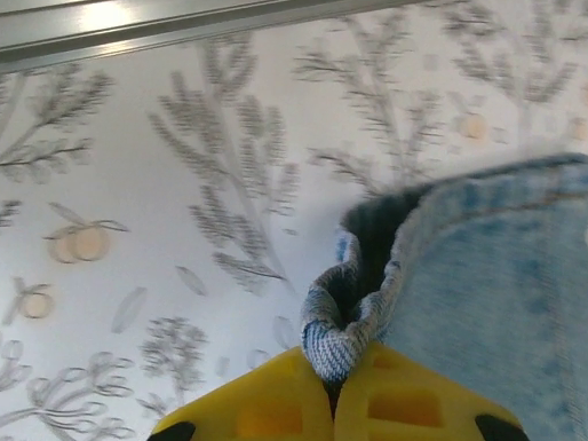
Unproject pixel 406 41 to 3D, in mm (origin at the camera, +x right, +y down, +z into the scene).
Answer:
(39, -62, 150)

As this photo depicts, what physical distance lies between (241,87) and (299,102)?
18mm

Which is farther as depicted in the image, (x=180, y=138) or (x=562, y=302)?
(x=562, y=302)

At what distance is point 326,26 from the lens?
0.141 meters

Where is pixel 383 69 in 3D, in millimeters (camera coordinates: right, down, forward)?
(31, -51, 148)

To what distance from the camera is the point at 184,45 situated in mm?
129

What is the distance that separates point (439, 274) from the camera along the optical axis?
0.158m

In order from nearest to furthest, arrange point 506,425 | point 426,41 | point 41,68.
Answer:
point 506,425, point 41,68, point 426,41

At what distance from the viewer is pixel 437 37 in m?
0.153

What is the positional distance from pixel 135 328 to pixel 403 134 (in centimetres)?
10.4

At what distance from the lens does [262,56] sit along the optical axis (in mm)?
136

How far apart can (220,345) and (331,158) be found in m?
0.068

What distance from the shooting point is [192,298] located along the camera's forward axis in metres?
0.135

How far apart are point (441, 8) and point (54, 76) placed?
0.126 meters

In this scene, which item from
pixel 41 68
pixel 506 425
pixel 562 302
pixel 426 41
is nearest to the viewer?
pixel 506 425

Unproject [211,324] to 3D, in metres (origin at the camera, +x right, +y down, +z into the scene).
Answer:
(-0.025, 0.031, 0.137)

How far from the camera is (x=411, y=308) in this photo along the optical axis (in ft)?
0.508

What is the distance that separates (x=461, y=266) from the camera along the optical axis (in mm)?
160

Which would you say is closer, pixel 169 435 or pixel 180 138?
pixel 169 435

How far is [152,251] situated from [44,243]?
27 millimetres

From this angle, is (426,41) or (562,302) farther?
(562,302)

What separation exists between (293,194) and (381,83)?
0.160ft

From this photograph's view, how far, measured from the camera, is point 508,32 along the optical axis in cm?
16.2
